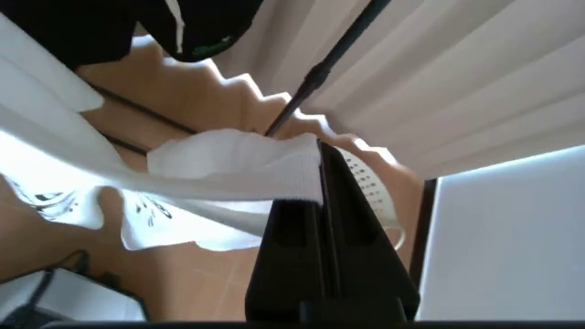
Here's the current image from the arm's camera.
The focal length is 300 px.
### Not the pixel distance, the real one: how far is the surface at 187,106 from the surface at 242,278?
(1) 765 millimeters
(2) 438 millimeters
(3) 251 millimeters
1

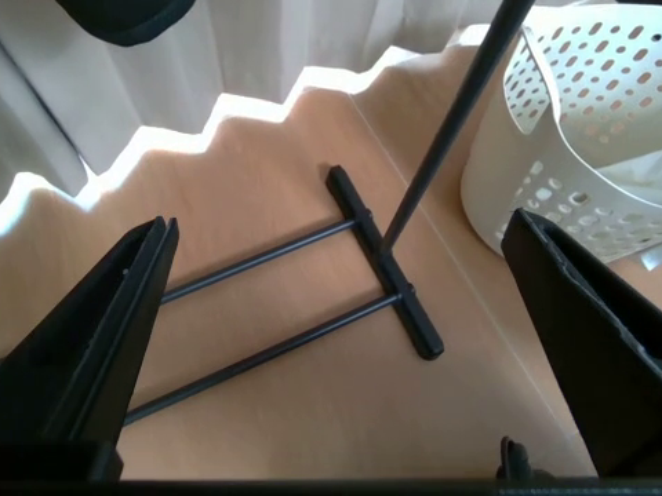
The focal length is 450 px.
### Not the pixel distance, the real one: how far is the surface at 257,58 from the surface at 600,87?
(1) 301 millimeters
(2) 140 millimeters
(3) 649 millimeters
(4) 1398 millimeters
3

